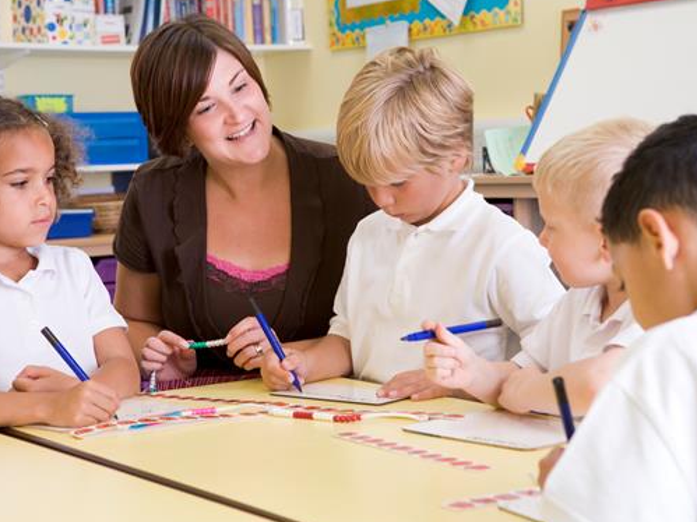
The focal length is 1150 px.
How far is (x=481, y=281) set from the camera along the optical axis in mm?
1734

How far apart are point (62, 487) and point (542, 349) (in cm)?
66

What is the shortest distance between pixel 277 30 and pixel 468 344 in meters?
2.92

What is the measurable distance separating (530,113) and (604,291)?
182cm

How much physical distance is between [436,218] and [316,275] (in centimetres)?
38

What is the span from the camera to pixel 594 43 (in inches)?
117

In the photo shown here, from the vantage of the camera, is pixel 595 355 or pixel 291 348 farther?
pixel 291 348

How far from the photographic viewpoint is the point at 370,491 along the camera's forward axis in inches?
43.8

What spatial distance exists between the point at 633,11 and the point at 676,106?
33 cm

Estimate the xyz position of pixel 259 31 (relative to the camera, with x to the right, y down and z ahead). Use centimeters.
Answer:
(-34, -88, 441)

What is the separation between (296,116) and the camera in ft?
14.8

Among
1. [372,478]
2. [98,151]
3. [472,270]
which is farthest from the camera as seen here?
[98,151]

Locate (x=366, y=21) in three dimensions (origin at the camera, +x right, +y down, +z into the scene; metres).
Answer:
(0.06, -0.85, 4.09)

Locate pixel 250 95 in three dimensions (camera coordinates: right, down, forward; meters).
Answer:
(-0.17, -0.29, 2.04)

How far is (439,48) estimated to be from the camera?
382 centimetres

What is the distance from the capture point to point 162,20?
4.12 meters

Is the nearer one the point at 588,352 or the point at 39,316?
the point at 588,352

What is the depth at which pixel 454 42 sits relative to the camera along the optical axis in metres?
3.74

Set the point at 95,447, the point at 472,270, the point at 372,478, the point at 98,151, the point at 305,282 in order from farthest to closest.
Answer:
the point at 98,151, the point at 305,282, the point at 472,270, the point at 95,447, the point at 372,478

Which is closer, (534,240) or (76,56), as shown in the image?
(534,240)

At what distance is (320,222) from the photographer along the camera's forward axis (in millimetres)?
2140

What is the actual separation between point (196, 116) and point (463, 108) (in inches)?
19.1

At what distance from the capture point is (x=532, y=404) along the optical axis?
4.58 feet
